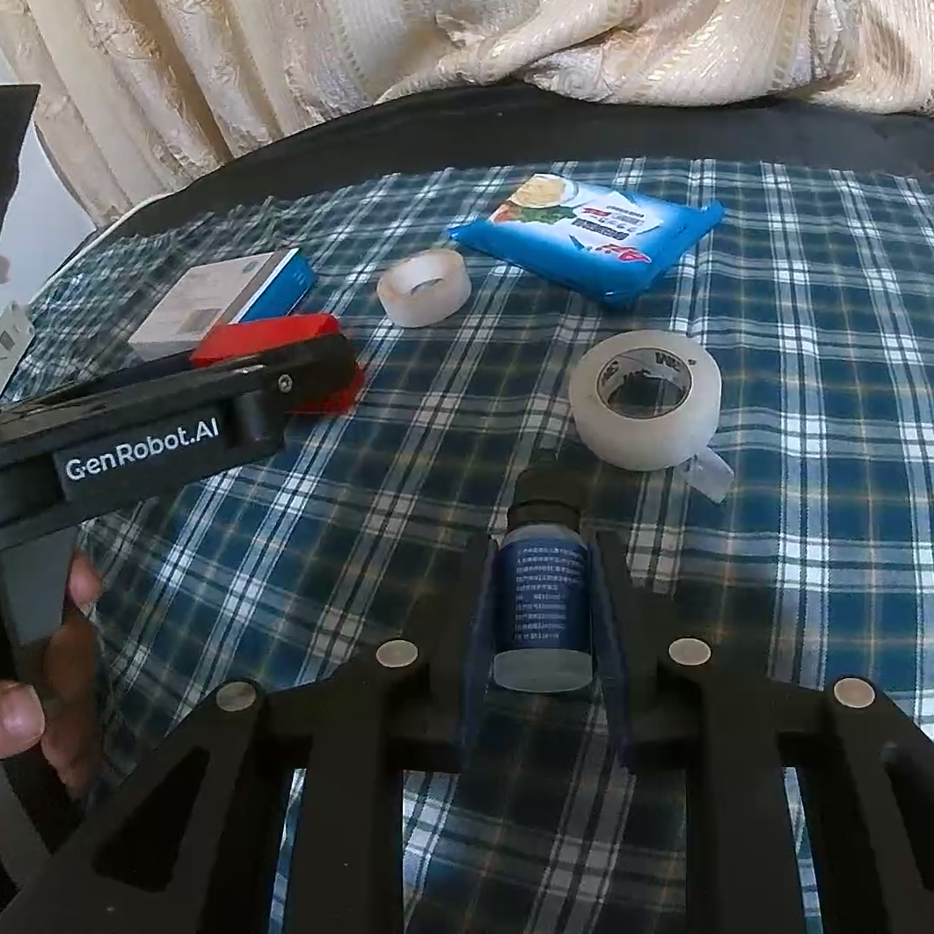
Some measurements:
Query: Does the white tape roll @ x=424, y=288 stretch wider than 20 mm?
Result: Yes
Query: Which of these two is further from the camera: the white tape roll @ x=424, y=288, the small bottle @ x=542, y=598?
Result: white tape roll
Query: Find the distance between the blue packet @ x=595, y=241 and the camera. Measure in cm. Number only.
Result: 18.6
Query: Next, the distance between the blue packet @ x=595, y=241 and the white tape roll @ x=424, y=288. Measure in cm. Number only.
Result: 7.2
